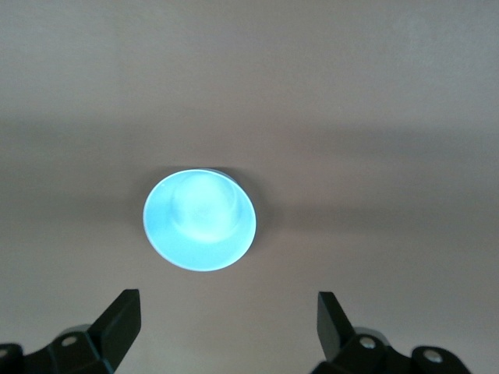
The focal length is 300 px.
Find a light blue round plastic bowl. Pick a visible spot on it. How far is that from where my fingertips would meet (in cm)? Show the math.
Where the fingertips would meet: pixel (231, 297), depth ≈ 16.4 cm
Light blue round plastic bowl: pixel (199, 219), depth ≈ 36.8 cm
Forward = object depth - fingertip depth = 36.8 - 16.4 = 20.4 cm
Right of the fingertips ≈ -5.2 cm
Down from the fingertips ≈ -2.2 cm
Distance = √(forward² + right² + down²) = √(20.4² + (-5.2)² + (-2.2)²) = 21.2 cm
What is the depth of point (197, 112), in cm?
32.5
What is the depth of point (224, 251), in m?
0.36
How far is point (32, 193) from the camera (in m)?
0.36
